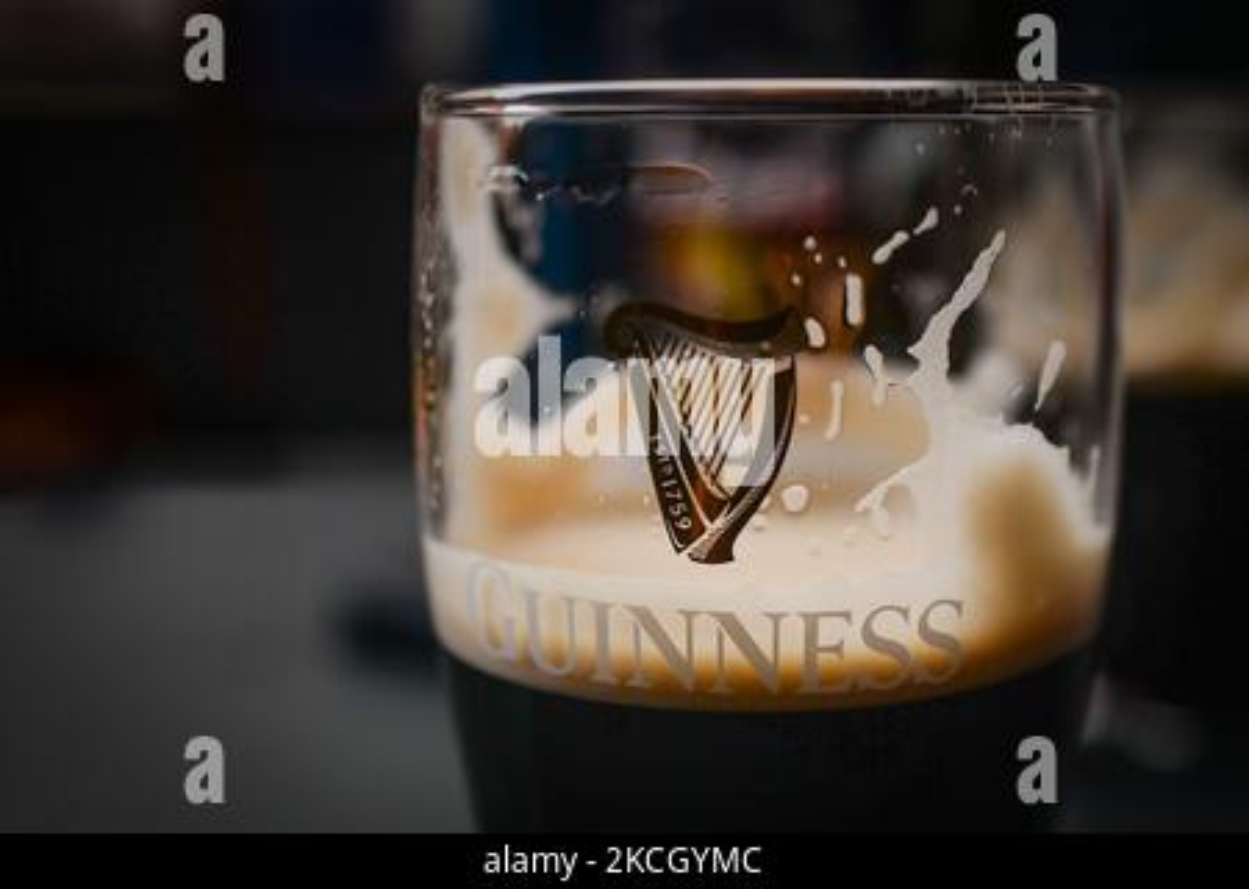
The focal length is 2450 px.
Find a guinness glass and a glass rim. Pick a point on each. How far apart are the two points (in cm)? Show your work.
Guinness glass: pixel (764, 448), depth ≈ 29.0 cm
Glass rim: pixel (772, 101), depth ≈ 28.7 cm
Gap across the image ≈ 4.1 cm
Depth gap = 29.0 − 28.7 = 0.3 cm
Total distance = √(gap across the image² + depth gap²) = √(4.1² + 0.3²) = 4.1 cm
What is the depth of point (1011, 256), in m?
0.30
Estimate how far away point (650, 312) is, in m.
0.29
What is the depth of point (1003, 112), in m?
0.30
